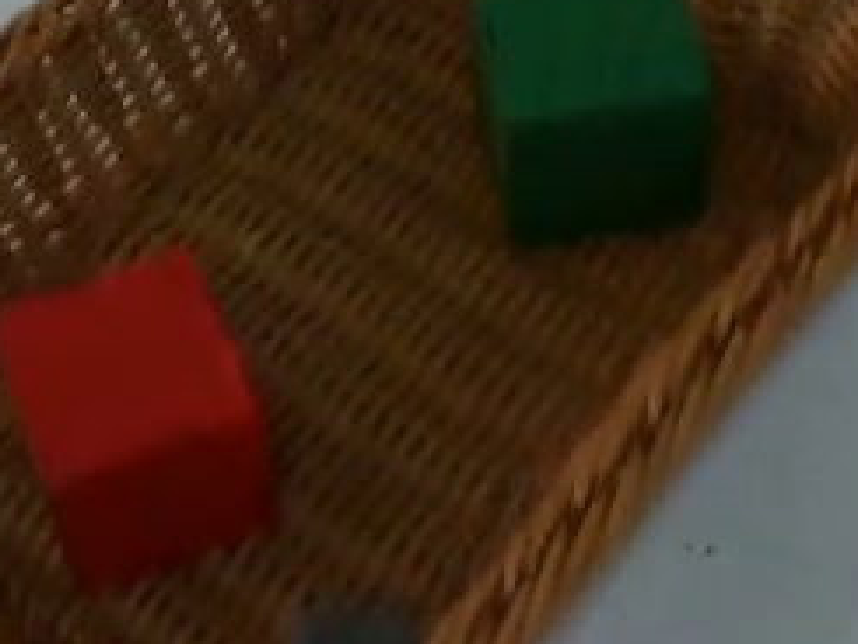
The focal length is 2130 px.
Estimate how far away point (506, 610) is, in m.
0.41
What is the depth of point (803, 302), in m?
0.46
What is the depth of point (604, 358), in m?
0.51
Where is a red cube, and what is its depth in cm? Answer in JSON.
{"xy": [120, 369], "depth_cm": 45.7}
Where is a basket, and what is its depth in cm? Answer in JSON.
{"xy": [239, 89], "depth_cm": 56.7}
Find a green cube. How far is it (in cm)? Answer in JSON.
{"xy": [590, 47], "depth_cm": 49.9}
